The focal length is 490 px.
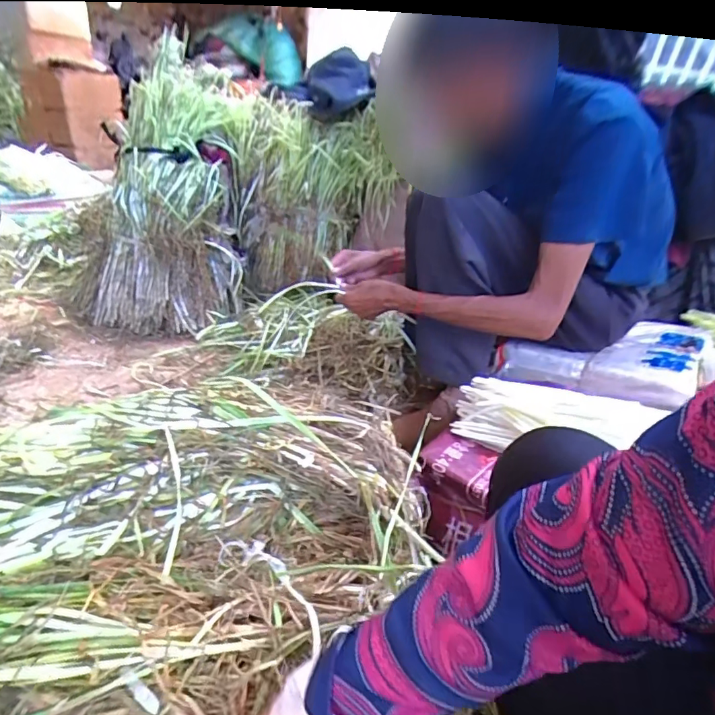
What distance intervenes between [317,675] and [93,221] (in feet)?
6.107

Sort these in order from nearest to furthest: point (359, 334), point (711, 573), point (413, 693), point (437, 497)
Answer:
1. point (711, 573)
2. point (413, 693)
3. point (437, 497)
4. point (359, 334)

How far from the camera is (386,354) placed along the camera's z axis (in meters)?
1.153

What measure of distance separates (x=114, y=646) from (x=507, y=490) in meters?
0.362

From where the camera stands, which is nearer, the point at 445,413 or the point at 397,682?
the point at 397,682

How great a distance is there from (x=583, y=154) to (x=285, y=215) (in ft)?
3.046

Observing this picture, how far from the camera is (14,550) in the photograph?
0.544 meters

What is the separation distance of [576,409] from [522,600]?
525 mm

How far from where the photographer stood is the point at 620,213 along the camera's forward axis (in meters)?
0.790

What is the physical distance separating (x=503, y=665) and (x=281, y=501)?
32.9 cm

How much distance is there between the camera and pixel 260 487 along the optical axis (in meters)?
0.557

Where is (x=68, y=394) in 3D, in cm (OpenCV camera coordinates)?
(-66.8, 8.5, 112.7)

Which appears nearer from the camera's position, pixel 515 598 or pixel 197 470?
pixel 515 598

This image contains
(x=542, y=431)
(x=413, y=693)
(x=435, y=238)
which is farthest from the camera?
(x=435, y=238)

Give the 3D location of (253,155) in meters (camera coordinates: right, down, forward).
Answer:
(-0.311, -0.605, 1.458)

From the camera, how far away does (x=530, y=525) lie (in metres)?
0.261

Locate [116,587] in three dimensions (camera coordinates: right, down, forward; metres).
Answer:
(-0.234, 0.224, 0.474)

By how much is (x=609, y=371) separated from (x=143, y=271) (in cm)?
118.1

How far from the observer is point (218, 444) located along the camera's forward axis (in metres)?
0.571

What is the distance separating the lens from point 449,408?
40.26 inches

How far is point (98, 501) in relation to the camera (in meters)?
0.552

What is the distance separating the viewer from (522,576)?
0.254 meters

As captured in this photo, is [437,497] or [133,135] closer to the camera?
[437,497]
